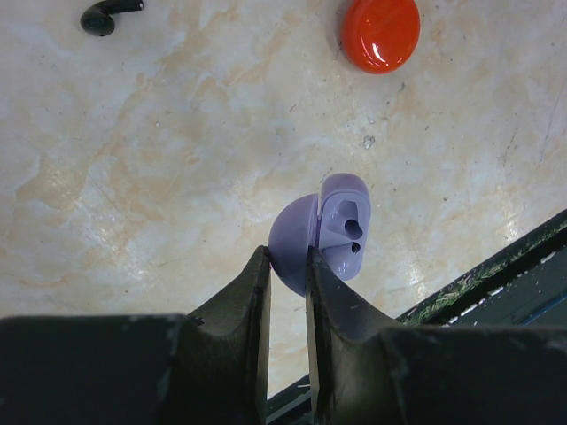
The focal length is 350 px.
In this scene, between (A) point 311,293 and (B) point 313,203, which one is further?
(B) point 313,203

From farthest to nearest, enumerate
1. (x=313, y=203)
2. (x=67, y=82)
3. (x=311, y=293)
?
(x=67, y=82)
(x=313, y=203)
(x=311, y=293)

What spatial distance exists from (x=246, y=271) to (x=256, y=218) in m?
0.127

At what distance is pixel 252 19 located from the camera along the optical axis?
19.9 centimetres

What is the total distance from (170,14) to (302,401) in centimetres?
33.2

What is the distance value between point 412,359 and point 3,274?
0.258 m

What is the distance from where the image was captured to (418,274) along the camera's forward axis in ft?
0.999

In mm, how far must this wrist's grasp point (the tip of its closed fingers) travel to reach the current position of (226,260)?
110

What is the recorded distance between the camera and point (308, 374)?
31.1 centimetres

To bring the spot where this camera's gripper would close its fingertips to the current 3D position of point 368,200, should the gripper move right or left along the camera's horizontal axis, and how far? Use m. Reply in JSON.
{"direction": "right", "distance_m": 0.032}

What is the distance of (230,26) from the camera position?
197mm

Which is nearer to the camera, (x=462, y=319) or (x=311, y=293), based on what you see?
(x=311, y=293)

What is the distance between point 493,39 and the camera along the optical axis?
0.805 ft

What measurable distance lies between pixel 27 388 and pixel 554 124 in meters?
0.368

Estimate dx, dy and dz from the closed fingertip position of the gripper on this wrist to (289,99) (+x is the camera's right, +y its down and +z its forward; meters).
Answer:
(0.000, -0.092, 0.071)

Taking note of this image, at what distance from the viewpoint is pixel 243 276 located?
0.364ft

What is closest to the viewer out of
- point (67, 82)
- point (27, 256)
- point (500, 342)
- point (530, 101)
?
point (500, 342)

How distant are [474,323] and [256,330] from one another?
34.4 centimetres

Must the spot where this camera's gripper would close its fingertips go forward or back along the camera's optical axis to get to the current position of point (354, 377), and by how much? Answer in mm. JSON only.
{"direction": "back", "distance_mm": 101}

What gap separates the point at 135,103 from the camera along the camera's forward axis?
0.646ft

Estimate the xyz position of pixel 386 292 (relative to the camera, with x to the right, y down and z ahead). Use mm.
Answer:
(86, 70, 302)

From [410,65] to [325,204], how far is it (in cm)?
15.5

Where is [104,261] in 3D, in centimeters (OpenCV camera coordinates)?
(-12.0, 3.2, 22.4)

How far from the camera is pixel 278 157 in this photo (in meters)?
0.232

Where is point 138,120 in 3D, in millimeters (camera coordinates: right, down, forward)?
(-87, -54, 201)

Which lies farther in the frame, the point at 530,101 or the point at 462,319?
the point at 462,319

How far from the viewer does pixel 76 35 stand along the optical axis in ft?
0.586
